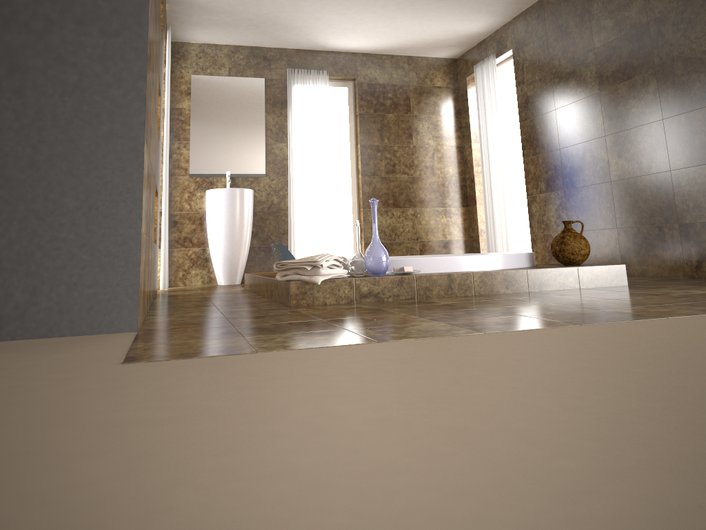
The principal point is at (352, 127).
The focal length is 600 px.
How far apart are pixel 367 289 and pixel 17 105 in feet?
5.92

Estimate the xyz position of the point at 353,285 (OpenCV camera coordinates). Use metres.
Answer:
(0.00, 0.80, 3.03)

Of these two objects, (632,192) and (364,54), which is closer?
(632,192)

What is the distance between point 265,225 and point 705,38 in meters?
4.23

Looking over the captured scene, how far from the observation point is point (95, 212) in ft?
7.19

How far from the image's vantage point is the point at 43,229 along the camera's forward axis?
2.13 meters

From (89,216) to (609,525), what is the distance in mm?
2039

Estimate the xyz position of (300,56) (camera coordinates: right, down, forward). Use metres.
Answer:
(-0.59, -0.80, 6.63)

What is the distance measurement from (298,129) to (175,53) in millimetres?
1508

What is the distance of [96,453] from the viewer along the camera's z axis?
792mm

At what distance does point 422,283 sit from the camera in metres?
3.14

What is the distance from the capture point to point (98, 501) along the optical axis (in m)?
0.63

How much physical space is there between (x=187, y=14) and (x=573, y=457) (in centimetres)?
542

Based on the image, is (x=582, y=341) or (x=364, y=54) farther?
(x=364, y=54)

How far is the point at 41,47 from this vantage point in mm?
2258

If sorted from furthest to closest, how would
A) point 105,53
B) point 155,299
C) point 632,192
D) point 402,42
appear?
point 402,42, point 632,192, point 155,299, point 105,53

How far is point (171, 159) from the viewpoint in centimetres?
601

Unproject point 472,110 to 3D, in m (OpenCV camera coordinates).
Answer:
(1.38, -0.20, 6.88)

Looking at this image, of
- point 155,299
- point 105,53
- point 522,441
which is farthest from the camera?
point 155,299

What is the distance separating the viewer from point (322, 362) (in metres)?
1.39

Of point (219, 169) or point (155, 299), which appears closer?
point (155, 299)

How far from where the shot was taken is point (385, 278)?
3085 millimetres

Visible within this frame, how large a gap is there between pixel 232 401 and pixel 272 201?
521cm
